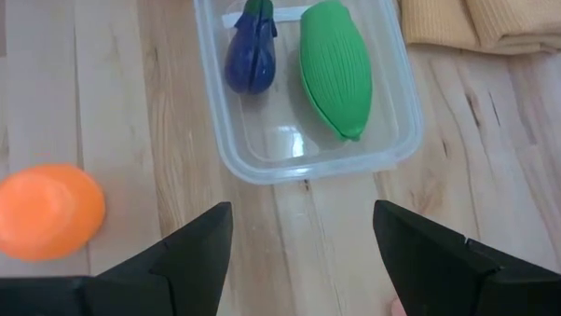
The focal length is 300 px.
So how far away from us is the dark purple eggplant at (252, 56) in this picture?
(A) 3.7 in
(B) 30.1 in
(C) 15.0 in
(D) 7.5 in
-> D
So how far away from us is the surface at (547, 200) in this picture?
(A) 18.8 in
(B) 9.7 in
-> B
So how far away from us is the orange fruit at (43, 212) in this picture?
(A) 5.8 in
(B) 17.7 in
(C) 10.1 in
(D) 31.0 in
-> A
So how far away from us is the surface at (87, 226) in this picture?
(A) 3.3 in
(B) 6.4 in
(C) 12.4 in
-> B
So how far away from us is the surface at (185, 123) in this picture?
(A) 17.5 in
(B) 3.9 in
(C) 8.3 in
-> C
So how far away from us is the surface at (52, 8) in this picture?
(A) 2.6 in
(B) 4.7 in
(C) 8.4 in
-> C
